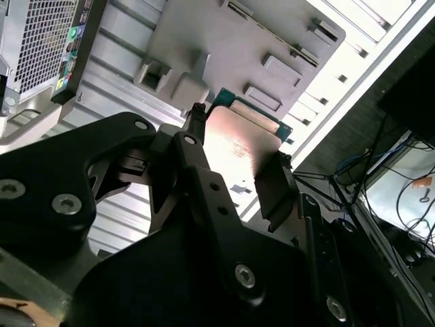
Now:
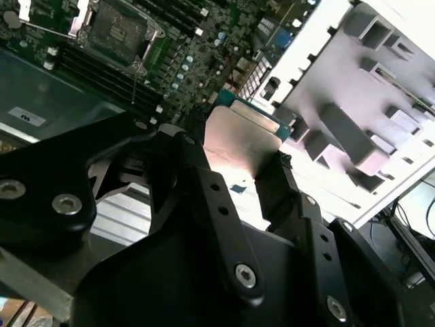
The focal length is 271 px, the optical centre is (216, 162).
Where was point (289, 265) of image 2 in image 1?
on the gripper
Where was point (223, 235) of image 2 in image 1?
on the gripper
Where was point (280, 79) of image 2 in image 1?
out of view
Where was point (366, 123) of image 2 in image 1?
[242, 74]
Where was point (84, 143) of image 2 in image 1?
on the gripper
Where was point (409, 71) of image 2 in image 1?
[275, 10]
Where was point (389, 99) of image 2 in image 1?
[260, 44]
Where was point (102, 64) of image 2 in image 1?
out of view
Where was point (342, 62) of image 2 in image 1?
out of view
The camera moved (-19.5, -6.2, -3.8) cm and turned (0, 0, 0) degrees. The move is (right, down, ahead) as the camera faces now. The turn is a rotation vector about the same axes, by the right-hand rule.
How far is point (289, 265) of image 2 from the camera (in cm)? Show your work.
In image 1: it moves with the camera, so can't triangulate
Estimated depth ≈ 8.1 cm
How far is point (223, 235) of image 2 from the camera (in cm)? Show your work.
In image 1: it moves with the camera, so can't triangulate
Estimated depth ≈ 7.0 cm
